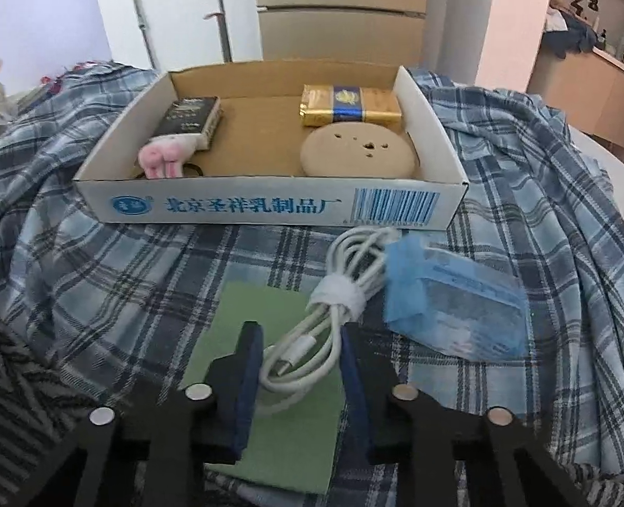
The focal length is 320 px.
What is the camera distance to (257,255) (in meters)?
0.185

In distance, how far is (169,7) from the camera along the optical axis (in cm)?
111.4

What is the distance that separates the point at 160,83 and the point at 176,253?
0.196 meters

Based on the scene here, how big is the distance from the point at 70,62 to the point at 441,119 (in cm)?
344.3

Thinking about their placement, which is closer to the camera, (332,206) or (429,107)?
(332,206)

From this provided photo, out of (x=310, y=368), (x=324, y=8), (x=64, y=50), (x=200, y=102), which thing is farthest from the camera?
(x=64, y=50)

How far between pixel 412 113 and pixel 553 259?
0.164m

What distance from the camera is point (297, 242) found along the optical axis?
192mm

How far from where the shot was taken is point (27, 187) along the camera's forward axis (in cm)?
19.5

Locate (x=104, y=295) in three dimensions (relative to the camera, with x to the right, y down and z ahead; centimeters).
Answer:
(-12.3, 2.5, 16.4)

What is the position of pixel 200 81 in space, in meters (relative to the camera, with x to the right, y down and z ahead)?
(-0.113, -0.177, 0.285)

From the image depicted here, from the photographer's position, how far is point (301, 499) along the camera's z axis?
0.102 m

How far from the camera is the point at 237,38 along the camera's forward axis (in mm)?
1279

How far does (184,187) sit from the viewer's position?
167 millimetres

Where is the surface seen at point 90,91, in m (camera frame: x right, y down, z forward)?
(-0.283, -0.208, 0.305)

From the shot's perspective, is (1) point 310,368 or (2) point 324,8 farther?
(2) point 324,8

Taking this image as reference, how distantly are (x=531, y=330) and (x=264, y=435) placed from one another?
0.506ft

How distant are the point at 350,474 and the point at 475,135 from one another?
0.289 meters

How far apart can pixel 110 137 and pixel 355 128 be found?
19.0 cm

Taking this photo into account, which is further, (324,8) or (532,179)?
(324,8)

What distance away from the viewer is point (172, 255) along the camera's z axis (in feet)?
0.599

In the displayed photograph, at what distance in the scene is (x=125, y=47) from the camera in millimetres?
1253

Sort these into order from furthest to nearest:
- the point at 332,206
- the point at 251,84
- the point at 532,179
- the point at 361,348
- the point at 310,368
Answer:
the point at 251,84
the point at 532,179
the point at 332,206
the point at 310,368
the point at 361,348
